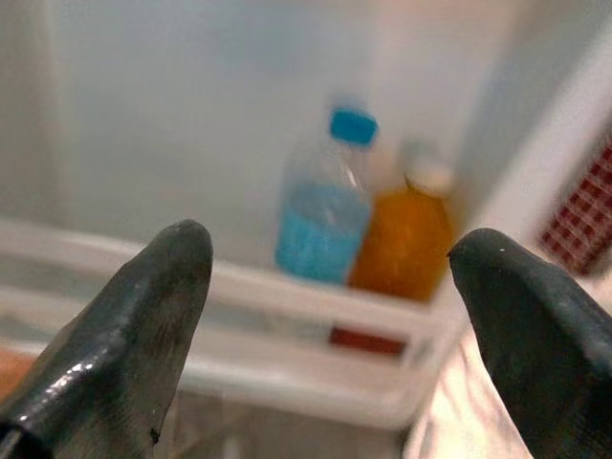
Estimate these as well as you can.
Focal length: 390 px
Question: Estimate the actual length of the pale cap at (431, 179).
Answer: 0.045 meters

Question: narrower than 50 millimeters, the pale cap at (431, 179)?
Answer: yes

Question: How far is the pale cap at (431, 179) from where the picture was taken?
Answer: 0.262 meters

